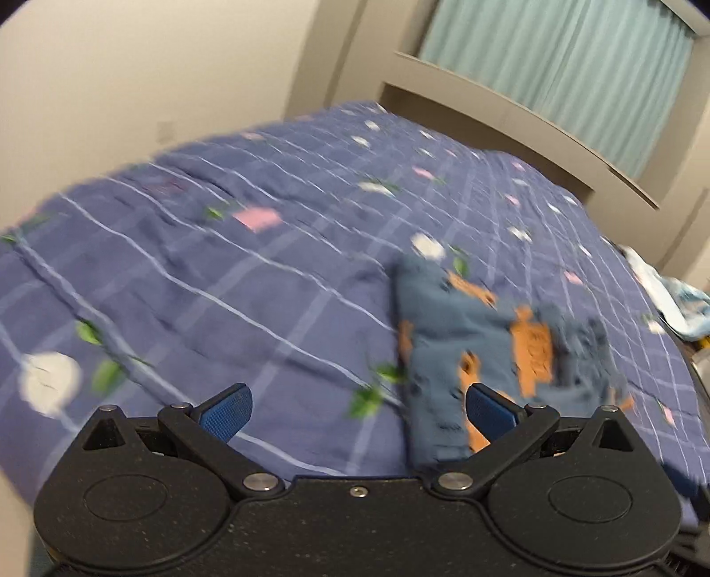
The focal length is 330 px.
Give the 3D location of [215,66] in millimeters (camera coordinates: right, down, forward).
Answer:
(-633, -1056, 1076)

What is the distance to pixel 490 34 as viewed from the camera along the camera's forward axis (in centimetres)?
149.5

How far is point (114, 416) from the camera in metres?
0.07

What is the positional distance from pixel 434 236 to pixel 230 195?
0.827 ft

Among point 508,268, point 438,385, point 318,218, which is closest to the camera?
point 438,385

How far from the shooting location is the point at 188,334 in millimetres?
191

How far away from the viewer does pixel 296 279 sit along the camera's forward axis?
261mm

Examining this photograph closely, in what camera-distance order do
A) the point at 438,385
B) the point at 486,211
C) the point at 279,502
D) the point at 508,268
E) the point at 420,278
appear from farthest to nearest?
the point at 486,211 > the point at 508,268 > the point at 420,278 > the point at 438,385 > the point at 279,502

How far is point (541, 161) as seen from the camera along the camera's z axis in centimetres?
158.9

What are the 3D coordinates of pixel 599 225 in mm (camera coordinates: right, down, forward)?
(1447, -488, 1569)

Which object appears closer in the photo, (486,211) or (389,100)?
(486,211)

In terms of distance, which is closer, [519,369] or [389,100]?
[519,369]

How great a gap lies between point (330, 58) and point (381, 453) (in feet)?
6.71

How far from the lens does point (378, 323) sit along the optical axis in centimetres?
26.0

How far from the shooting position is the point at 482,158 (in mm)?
1105

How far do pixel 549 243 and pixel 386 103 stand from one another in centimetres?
160.2

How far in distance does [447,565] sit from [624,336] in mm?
527

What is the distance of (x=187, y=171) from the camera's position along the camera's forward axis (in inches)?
13.62

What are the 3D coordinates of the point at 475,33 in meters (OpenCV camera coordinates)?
(0.763, -1.794, 1.524)

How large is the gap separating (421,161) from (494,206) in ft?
0.65

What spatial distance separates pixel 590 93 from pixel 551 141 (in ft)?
2.32

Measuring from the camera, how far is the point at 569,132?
1.68 m

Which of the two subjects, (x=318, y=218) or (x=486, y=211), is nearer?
(x=318, y=218)
